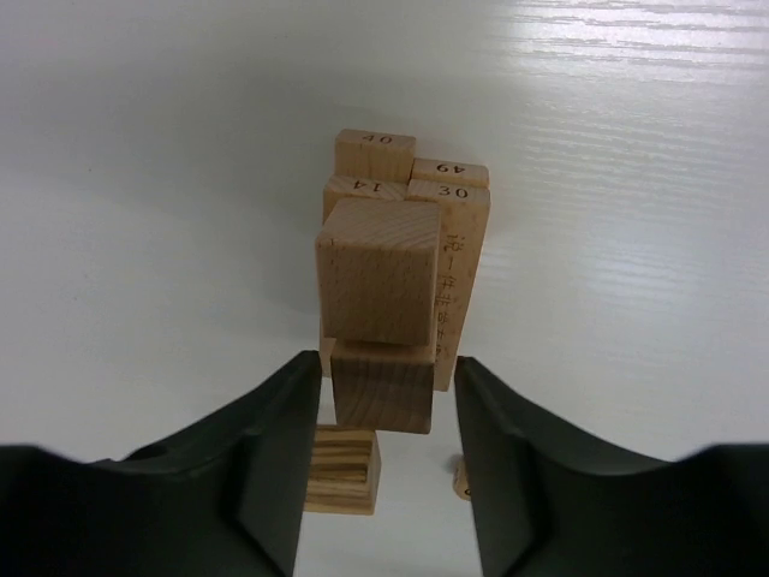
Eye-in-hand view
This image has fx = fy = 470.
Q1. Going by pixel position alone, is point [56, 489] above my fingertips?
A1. no

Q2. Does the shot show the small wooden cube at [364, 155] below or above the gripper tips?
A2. above

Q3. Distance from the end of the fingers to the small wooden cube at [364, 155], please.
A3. approximately 65 millimetres

